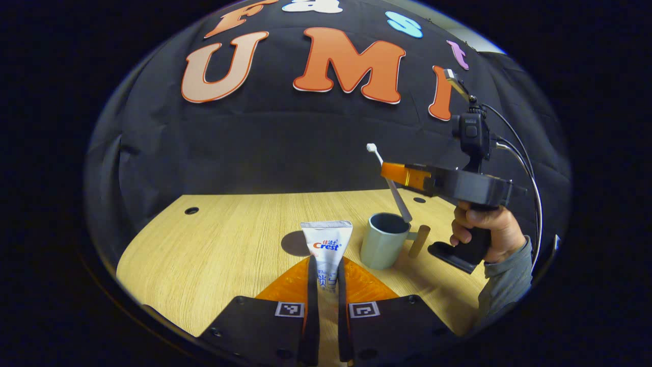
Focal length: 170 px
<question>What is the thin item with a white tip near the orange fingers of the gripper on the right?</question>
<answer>A toothbrush</answer>
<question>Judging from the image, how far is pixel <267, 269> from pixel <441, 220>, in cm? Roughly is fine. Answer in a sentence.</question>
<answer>Between pixel <267, 269> and pixel <441, 220>, the distance is 54 cm.</answer>
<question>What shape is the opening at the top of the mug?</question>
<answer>Round</answer>
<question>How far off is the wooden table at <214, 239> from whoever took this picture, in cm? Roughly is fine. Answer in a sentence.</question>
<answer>The wooden table at <214, 239> is at a depth of 30 cm.</answer>
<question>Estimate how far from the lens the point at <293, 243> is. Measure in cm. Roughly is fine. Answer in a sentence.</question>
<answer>Looking through the camera, the point at <293, 243> is about 33 cm away.</answer>
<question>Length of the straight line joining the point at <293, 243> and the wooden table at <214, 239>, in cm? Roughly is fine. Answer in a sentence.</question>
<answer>The direct distance between the point at <293, 243> and the wooden table at <214, 239> works out to 19 cm.</answer>
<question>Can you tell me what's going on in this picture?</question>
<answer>A gripper holds a tube of toothpaste over a wooden table with a mug on it, while a person's hand works a second gripper near a toothbrush, in front of a black cloth with colorful letters.</answer>
